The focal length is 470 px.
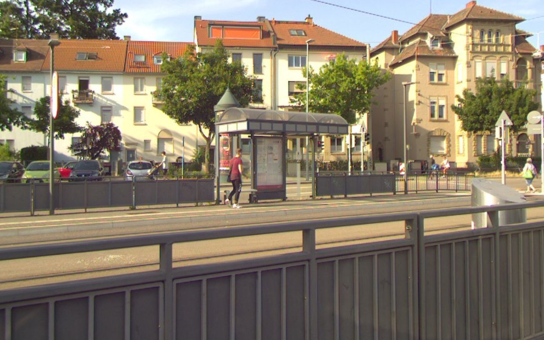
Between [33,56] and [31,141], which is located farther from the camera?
[33,56]

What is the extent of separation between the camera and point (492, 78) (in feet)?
174

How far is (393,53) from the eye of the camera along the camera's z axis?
57.5m

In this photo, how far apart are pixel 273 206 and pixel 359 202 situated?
3.38 metres

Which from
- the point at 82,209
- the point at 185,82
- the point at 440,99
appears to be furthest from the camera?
the point at 440,99

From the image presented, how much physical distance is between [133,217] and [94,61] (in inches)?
1564

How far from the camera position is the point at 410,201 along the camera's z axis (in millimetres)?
16437

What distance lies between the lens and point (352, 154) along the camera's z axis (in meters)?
49.8

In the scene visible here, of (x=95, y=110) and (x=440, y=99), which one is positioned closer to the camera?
(x=95, y=110)

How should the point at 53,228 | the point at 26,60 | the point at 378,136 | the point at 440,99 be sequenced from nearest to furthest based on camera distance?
the point at 53,228, the point at 26,60, the point at 440,99, the point at 378,136

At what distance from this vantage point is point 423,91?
5363 cm

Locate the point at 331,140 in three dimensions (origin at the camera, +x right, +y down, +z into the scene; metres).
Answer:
(6.37, -3.14, 52.59)

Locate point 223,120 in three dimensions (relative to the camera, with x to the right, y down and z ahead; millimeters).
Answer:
(-1586, -1529, 15013)

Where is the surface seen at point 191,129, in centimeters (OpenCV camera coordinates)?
(-838, -402, 4798)

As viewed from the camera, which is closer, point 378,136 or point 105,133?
point 105,133

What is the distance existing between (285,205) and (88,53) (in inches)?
1629

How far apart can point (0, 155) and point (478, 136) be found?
159ft

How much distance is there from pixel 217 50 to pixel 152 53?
11862 millimetres

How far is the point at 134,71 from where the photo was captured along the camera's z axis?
46.5 m

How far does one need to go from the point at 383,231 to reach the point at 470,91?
38.6 m

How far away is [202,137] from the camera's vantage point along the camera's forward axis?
4810 cm

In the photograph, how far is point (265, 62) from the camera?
49.4 metres

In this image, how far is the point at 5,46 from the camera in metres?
46.1
